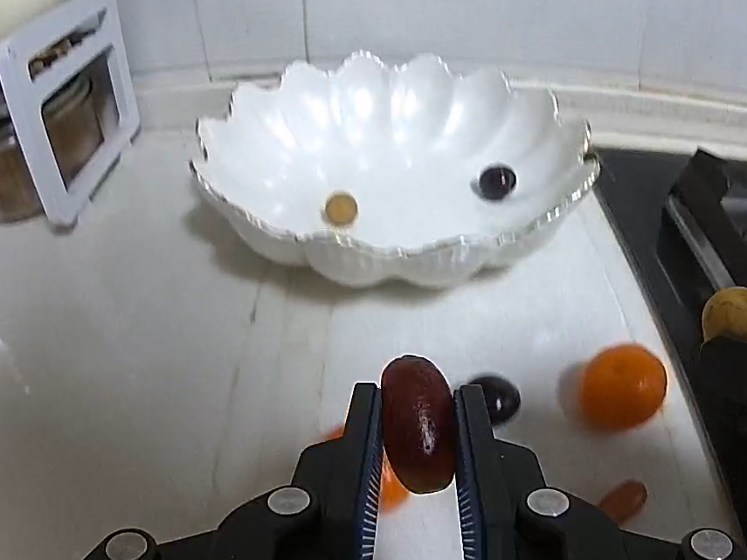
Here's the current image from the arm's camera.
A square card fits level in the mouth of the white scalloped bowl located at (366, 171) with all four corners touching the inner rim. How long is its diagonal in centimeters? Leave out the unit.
26.9
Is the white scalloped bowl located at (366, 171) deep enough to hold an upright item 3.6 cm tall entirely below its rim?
Yes
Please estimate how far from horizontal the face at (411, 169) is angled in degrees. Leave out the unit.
3
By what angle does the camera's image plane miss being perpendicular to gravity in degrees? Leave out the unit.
47
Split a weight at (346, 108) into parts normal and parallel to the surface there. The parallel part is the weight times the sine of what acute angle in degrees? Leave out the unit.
46
